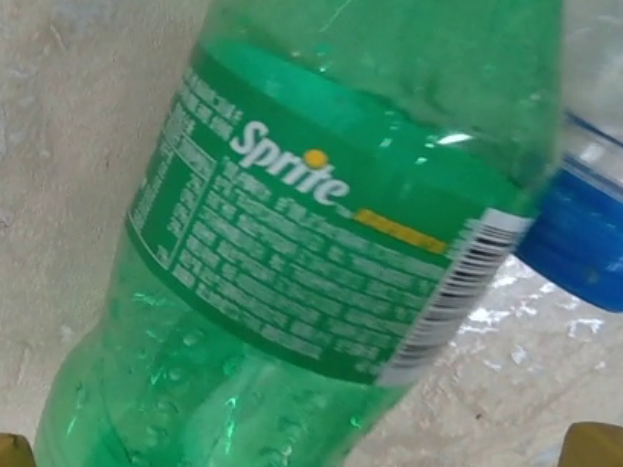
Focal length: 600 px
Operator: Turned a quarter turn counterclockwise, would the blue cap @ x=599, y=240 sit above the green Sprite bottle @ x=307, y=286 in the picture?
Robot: yes
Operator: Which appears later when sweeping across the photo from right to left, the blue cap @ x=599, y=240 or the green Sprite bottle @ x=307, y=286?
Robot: the green Sprite bottle
